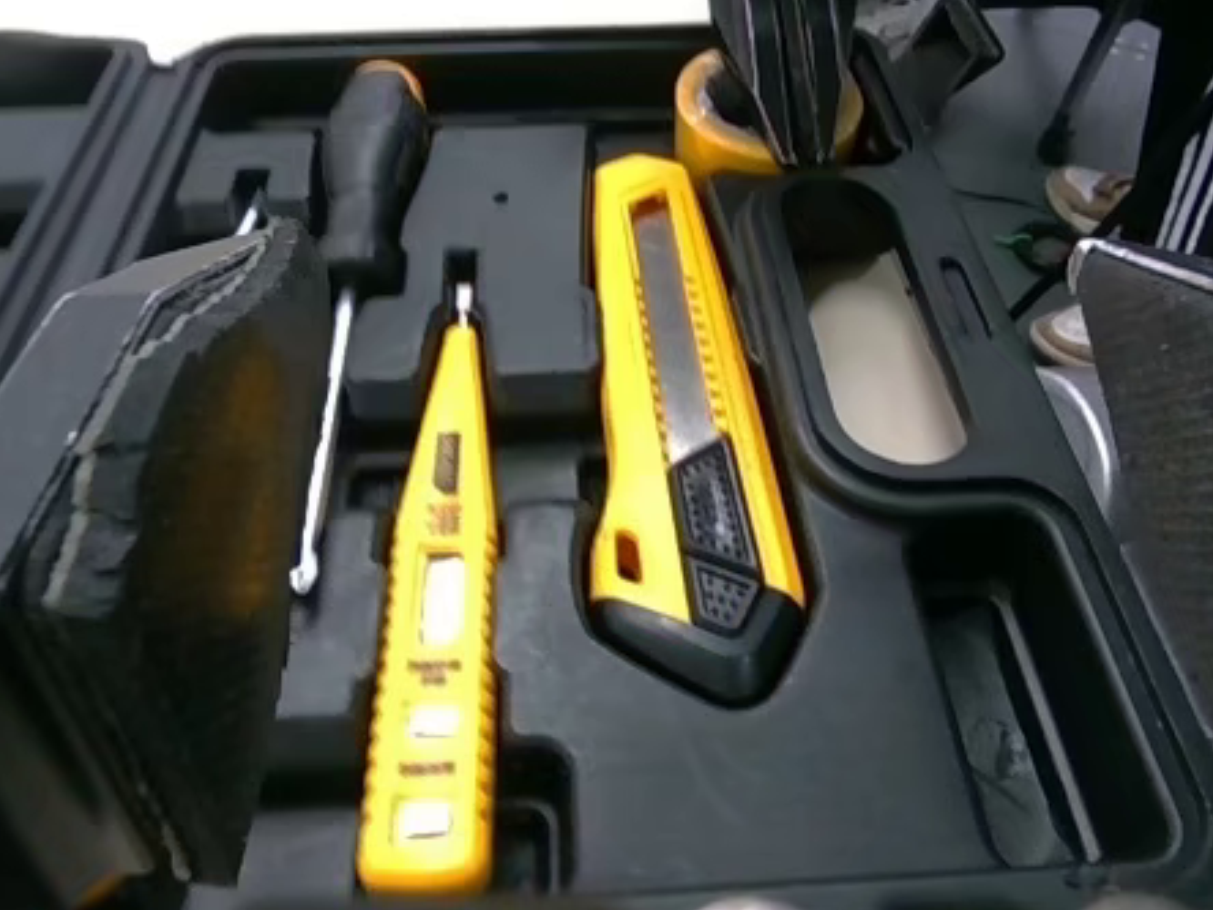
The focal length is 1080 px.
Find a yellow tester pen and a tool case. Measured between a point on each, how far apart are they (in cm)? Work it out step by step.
Yellow tester pen: pixel (430, 755), depth: about 16.1 cm
Tool case: pixel (976, 733), depth: about 17.6 cm
Difference across the image: about 8.7 cm
Depth difference = 17.6 - 16.1 = 1.5 cm
Total distance = sqrt(difference across the image^2 + depth difference^2) = sqrt(8.7^2 + 1.5^2) = 8.8 cm
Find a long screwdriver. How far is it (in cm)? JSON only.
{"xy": [381, 127], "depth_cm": 26.2}
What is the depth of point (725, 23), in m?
0.252
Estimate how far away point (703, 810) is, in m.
0.162
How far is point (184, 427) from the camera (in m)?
0.065
